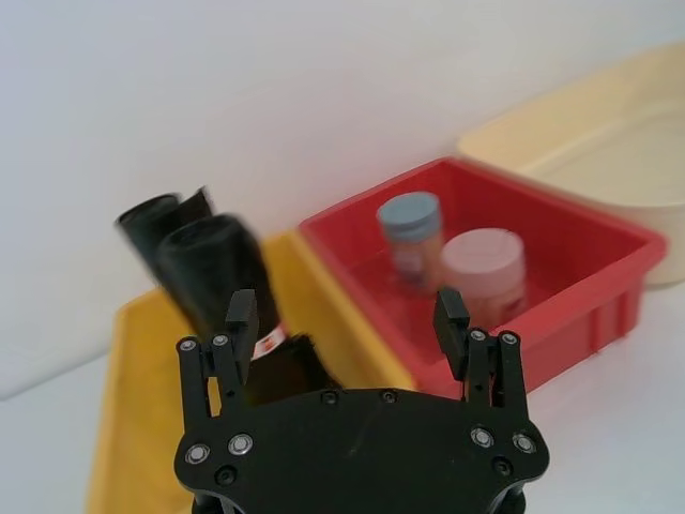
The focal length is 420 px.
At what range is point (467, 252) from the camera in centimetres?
33.0

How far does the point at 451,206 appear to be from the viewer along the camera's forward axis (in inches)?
19.33

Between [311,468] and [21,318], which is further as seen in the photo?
[21,318]

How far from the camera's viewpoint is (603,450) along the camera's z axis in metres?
0.259

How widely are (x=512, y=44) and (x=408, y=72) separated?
0.488 feet

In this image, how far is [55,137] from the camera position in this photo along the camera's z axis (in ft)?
1.150

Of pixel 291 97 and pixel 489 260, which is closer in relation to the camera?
pixel 489 260

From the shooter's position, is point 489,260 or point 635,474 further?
point 489,260

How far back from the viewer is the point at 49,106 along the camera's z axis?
341 millimetres

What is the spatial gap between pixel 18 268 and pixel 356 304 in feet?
1.042

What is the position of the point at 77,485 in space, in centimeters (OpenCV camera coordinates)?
(-21.1, 18.1, 33.3)

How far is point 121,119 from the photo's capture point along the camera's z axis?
36.8cm

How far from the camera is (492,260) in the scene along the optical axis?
31.2 centimetres

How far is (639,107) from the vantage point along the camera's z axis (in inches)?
22.26

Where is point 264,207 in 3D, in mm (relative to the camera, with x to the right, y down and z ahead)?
(-83, -56, 455)

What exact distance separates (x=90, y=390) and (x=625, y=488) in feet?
1.473

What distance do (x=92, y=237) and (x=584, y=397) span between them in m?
0.436
